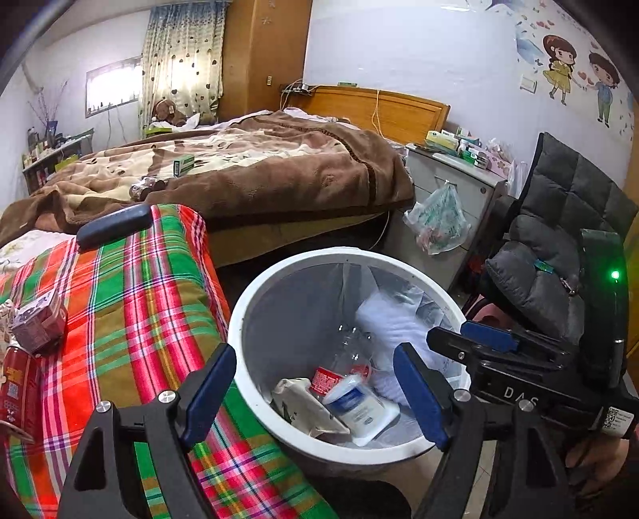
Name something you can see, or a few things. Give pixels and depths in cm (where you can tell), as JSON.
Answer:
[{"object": "brown blanket", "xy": [279, 175], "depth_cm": 65.1}, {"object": "dark case", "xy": [114, 223], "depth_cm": 27.6}, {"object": "small carton", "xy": [38, 321]}, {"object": "red packet", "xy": [18, 387]}, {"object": "plaid cloth", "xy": [131, 303], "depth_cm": 19.8}, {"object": "white trash bin", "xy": [255, 303], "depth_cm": 23.1}]

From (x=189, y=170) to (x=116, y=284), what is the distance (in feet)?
2.111

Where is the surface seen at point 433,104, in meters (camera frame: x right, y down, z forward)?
(0.605, -0.910, 0.923)

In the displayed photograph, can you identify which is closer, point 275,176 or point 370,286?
point 370,286

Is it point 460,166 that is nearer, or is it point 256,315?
point 256,315

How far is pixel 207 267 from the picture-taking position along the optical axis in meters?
0.425

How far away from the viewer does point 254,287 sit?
23.6 centimetres

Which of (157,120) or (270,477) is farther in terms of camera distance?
(157,120)

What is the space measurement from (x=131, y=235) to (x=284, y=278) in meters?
0.253

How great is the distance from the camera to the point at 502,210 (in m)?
0.470

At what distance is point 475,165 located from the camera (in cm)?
77.7

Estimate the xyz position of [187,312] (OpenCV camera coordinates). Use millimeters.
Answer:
(-119, 29, 204)

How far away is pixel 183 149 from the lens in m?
0.965

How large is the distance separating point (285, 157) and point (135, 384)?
863 millimetres

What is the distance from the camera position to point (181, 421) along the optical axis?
0.202 ft

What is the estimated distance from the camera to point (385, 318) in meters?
0.291

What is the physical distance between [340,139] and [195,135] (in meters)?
1.071

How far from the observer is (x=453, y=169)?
72.5 cm
